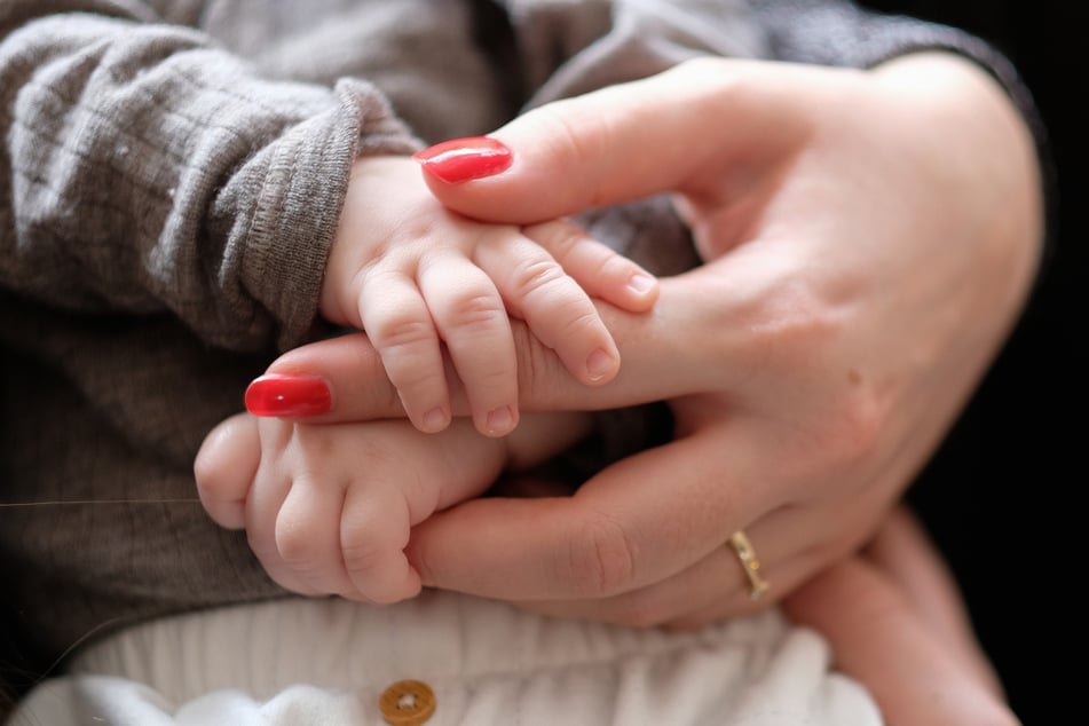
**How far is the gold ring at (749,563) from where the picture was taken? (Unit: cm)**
About 28.0 cm.

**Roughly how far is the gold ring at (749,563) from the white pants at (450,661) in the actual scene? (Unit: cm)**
The distance is about 6.2 cm.

